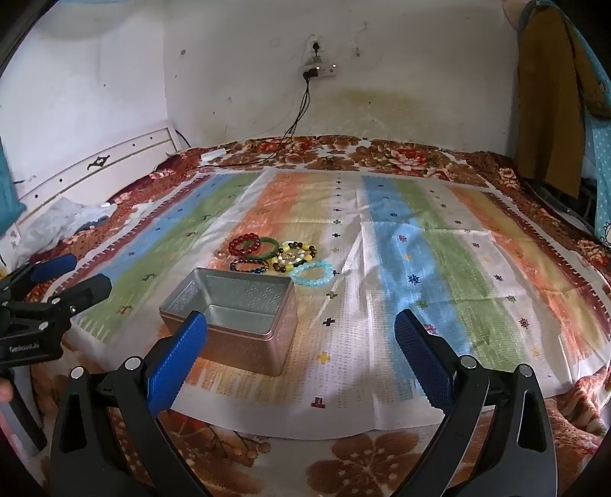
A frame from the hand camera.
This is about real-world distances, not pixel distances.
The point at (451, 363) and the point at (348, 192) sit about 646 mm from each other.
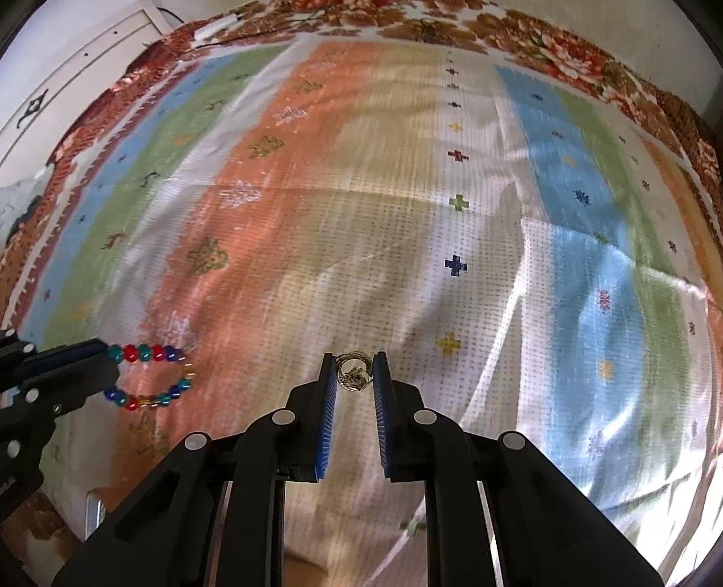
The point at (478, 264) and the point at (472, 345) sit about 59 mm from each other.
